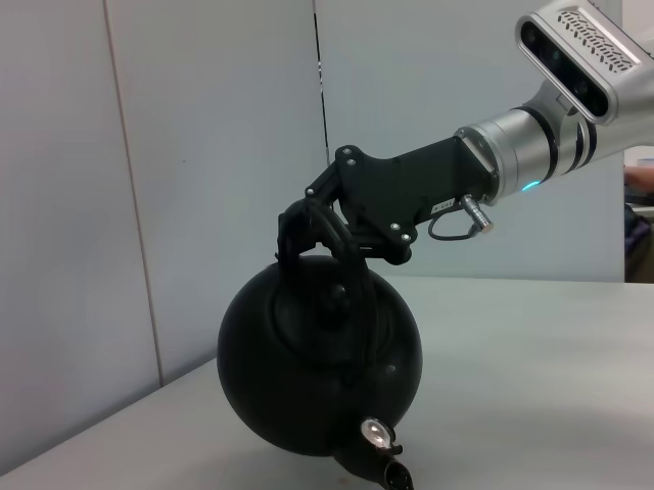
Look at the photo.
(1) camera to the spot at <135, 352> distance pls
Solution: About 59.9 centimeters.
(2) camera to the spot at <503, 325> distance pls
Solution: About 67.9 centimeters.
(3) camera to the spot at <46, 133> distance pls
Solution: About 51.7 centimeters.
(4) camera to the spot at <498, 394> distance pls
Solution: About 50.8 centimeters.
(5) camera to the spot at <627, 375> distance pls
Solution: About 51.9 centimeters.
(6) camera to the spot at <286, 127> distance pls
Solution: About 83.0 centimeters.
